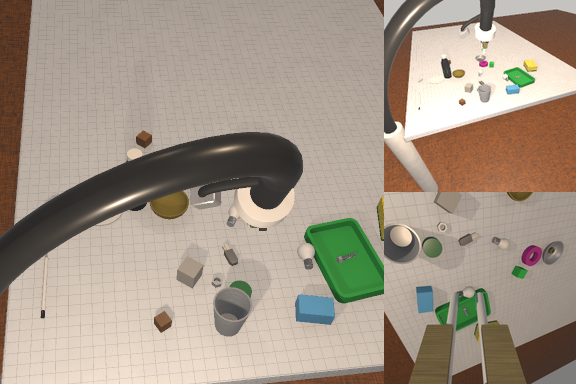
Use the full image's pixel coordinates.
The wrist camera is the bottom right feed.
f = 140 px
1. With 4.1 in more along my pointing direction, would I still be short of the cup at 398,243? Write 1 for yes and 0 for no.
1
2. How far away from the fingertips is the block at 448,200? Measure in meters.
0.220 m.
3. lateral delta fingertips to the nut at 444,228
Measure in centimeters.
5.0 cm to the left.
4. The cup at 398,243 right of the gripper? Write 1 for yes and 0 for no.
0
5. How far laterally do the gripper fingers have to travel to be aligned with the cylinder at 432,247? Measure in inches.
3.1 in to the left.
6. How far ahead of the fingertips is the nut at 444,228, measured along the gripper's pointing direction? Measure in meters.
0.229 m.
